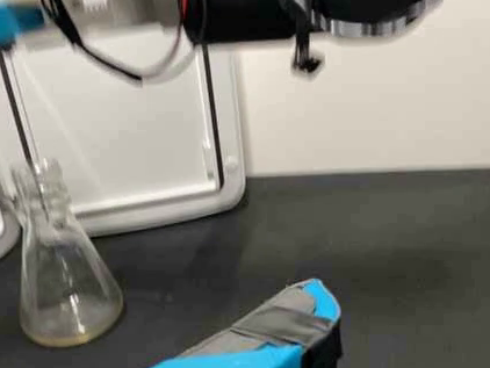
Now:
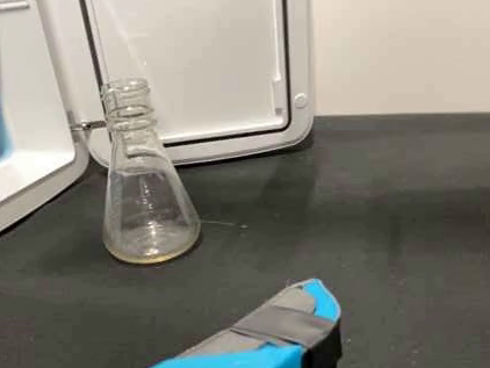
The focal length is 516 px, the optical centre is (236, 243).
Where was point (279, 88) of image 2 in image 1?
[209, 154]
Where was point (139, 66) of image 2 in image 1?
[67, 138]
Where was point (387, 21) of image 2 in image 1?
[311, 88]
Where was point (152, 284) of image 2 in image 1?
[69, 367]
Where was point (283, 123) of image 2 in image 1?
[216, 186]
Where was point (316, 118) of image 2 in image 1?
[249, 180]
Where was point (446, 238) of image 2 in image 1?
[363, 302]
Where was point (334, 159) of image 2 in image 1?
[266, 221]
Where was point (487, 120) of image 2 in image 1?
[410, 177]
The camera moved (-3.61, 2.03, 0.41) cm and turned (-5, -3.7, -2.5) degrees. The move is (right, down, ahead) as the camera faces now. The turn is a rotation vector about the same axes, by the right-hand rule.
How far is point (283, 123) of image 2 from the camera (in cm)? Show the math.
Match in image 1: (216, 186)
Lens distortion: small
Corrected for the turn = (216, 186) rotated by (5, 3.7, 2.5) degrees = (253, 140)
Parallax in x = 253 - 283 = -30 px
Pixels from centre = 253 - 236 = 17 px
Depth = (focal length * move right - pixels from centre * move ahead) / parallax = (516 * (-3.61) - 17 * 0.41) / (-30) = (-1862.76 - 6.97) / (-30) = -1869.73 / (-30) = 62.3 cm
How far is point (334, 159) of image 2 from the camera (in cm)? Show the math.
Match in image 1: (266, 221)
Lens distortion: small
Corrected for the turn = (266, 221) rotated by (5, 3.7, 2.5) degrees = (302, 177)
Parallax in x = 302 - 334 = -32 px
Pixels from centre = 302 - 236 = 66 px
Depth = (focal length * move right - pixels from centre * move ahead) / parallax = (516 * (-3.61) - 66 * 0.41) / (-32) = (-1862.76 - 27.06) / (-32) = -1889.82 / (-32) = 59.1 cm
